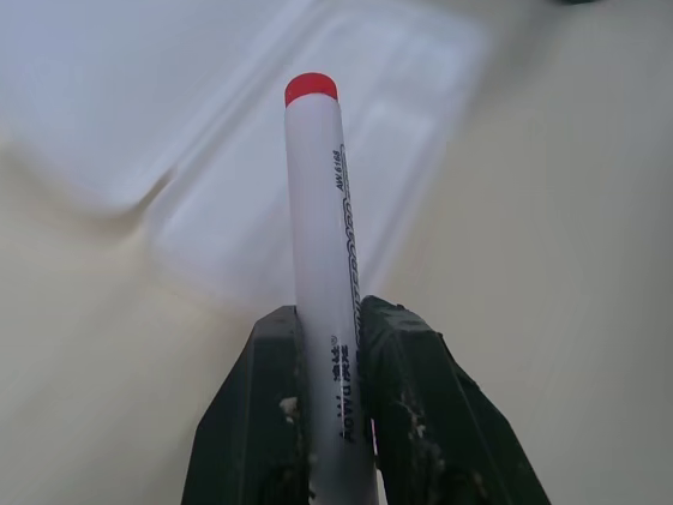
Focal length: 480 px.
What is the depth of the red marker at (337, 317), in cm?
9.8
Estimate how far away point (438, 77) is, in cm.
25.4
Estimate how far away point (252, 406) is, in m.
0.065
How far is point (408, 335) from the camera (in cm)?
7.7
